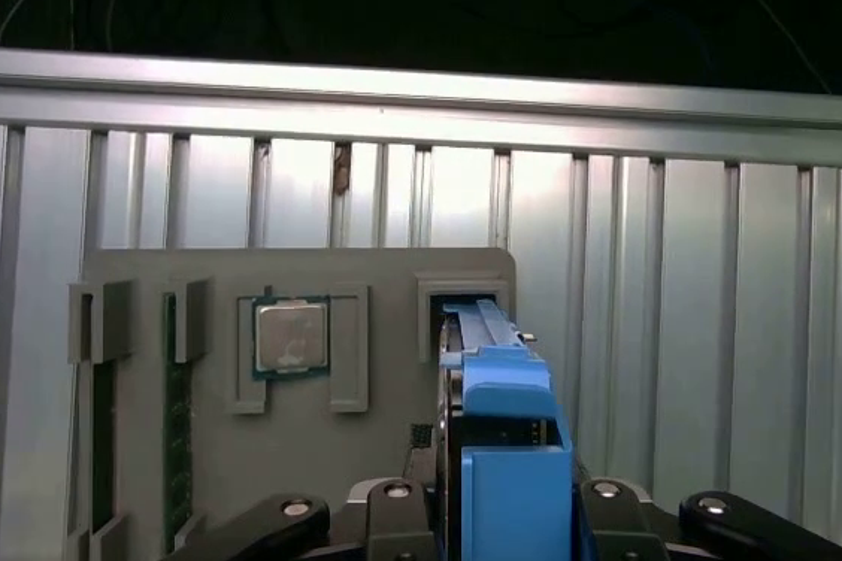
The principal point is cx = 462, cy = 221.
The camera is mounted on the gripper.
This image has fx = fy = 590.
What translation vector, in inches, points from the camera to the processor chip? Axes: x right, y down, z forward.
[-3.1, 1.9, 10.8]
